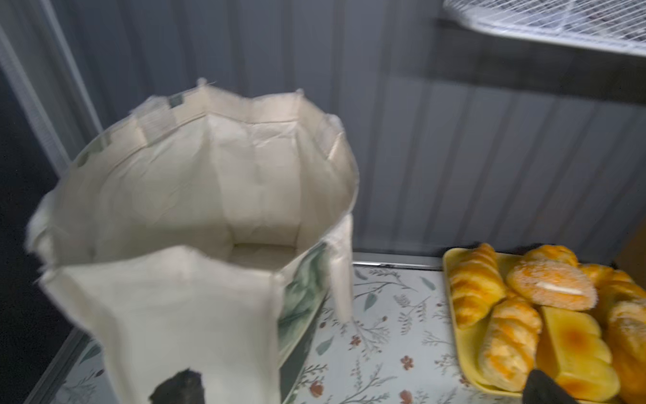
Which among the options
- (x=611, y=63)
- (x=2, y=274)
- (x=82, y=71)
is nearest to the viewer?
(x=611, y=63)

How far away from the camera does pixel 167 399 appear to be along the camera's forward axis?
0.087m

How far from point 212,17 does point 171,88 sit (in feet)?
0.344

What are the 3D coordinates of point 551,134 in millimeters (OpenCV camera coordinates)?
(313, -86, 407)

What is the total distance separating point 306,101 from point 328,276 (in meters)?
0.216

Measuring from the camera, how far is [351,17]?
1.163ft

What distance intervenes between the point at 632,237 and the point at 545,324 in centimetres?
28.1

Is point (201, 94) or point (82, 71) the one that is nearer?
point (201, 94)

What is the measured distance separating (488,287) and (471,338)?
69mm

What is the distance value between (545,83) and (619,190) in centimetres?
23.3

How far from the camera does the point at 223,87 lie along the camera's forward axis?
421 mm

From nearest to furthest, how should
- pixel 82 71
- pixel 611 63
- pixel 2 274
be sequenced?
pixel 611 63 < pixel 2 274 < pixel 82 71

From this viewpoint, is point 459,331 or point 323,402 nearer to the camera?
point 323,402

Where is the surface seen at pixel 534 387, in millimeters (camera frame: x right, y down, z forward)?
(59, 48, 82)

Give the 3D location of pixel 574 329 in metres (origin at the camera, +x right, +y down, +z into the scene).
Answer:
(0.320, 0.152, 0.372)

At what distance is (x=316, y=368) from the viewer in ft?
1.302

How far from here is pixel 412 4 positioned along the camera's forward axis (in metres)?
0.338

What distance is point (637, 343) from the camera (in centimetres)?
32.6

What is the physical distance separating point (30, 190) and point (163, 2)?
254mm

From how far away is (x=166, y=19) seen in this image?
0.377 meters

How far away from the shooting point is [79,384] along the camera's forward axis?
38.9 centimetres

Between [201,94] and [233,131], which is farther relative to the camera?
[233,131]

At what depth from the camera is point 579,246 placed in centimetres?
51.8
